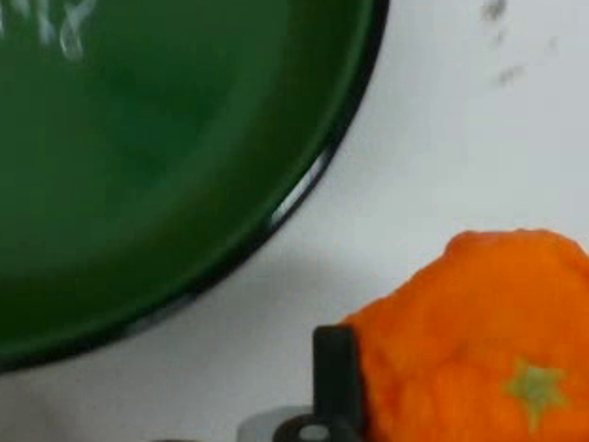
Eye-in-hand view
Q1. please estimate depth for point (x=206, y=84)
A1. 294 mm

Q2. How far does the camera sit from point (x=155, y=252)?
A2. 284 mm

Q3. Camera-to-point (x=302, y=255) range?
A3. 292 mm

Q4. Estimate the distance that separates point (x=193, y=135) and point (x=525, y=129).
A4. 85 mm

Q5. Checking: how far is point (x=193, y=135) from my camera right now?
A5. 292 mm

